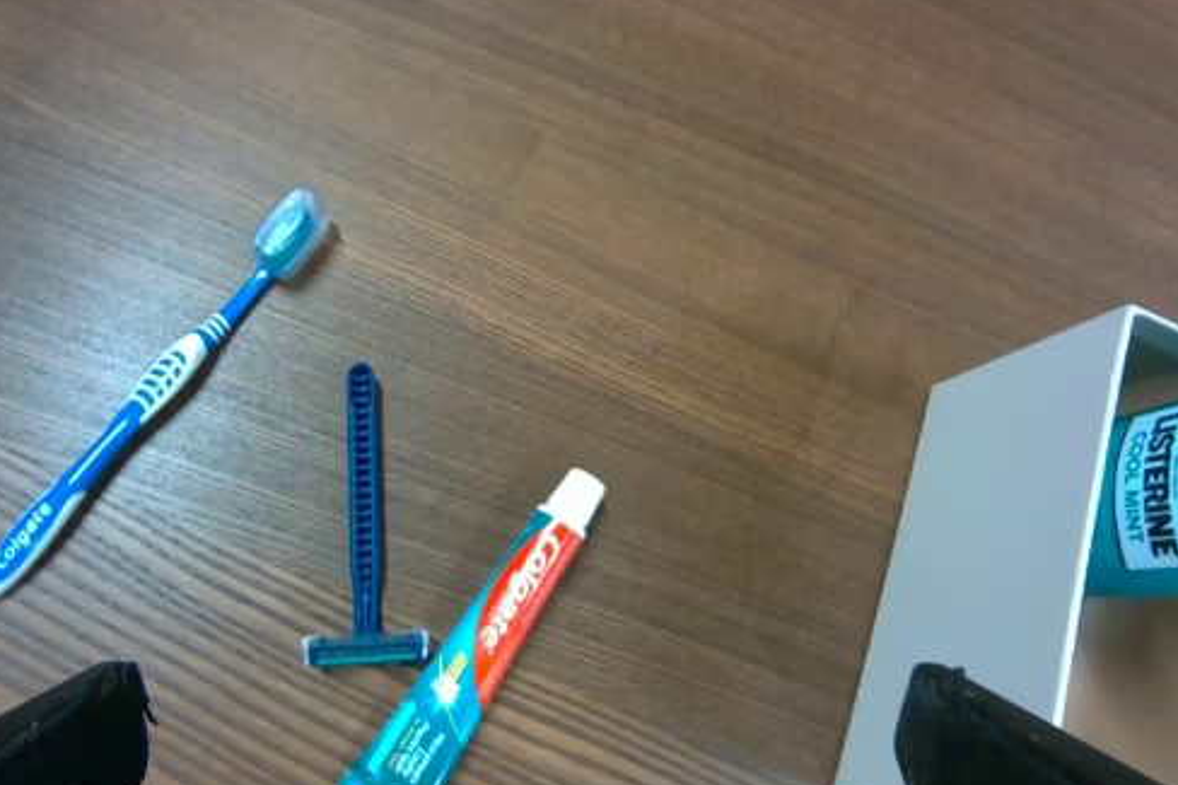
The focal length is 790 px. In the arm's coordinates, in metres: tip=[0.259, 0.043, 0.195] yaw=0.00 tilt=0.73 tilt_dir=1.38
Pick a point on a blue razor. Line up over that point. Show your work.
Blue razor: at (372, 648)
Where the gripper would land: (432, 657)
Gap right in the image ≈ -0.021 m
Gap up in the image ≈ 0.003 m
Image right, in the arm's axes = (cos(yaw), sin(yaw)) = (cos(0.00), sin(0.00)) = (1.000, 0.000)
Image up, in the arm's axes = (-sin(yaw), cos(yaw)) = (0.000, 1.000)
Move = gap right × image right + gap up × image up = -0.021 × (1.000, 0.000) + 0.003 × (0.000, 1.000) = (-0.021, 0.003) m
New position = tip + move = (0.259, 0.043) + (-0.021, 0.003) = (0.238, 0.046) m
Distance to move = √((-0.021)² + 0.003²) = 0.021 m
Already lined up (within 0.02 m)? 0.021 ≥ 0.02, so no
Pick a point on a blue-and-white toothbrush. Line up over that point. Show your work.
Blue-and-white toothbrush: at (293, 230)
Where the gripper would land: (432, 657)
Gap right in the image ≈ -0.060 m
Gap up in the image ≈ 0.159 m
Image right, in the arm's axes = (cos(yaw), sin(yaw)) = (cos(0.00), sin(0.00)) = (1.000, 0.000)
Image up, in the arm's axes = (-sin(yaw), cos(yaw)) = (0.000, 1.000)
Move = gap right × image right + gap up × image up = -0.060 × (1.000, 0.000) + 0.159 × (0.000, 1.000) = (-0.060, 0.159) m
New position = tip + move = (0.259, 0.043) + (-0.060, 0.159) = (0.199, 0.202) m
Distance to move = √((-0.060)² + 0.159²) = 0.170 m
Already lined up (within 0.02 m)? 0.170 ≥ 0.02, so no
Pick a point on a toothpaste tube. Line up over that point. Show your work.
Toothpaste tube: at (394, 781)
Where the gripper would land: (432, 657)
Gap right in the image ≈ -0.011 m
Gap up in the image ≈ -0.042 m
Image right, in the arm's axes = (cos(yaw), sin(yaw)) = (cos(0.00), sin(0.00)) = (1.000, 0.000)
Image up, in the arm's axes = (-sin(yaw), cos(yaw)) = (0.000, 1.000)
Move = gap right × image right + gap up × image up = -0.011 × (1.000, 0.000) + (-0.042) × (0.000, 1.000) = (-0.011, -0.042) m
New position = tip + move = (0.259, 0.043) + (-0.011, -0.042) = (0.248, 0.001) m
Distance to move = √((-0.011)² + (-0.042)²) = 0.043 m
Already lined up (within 0.02 m)? 0.043 ≥ 0.02, so no
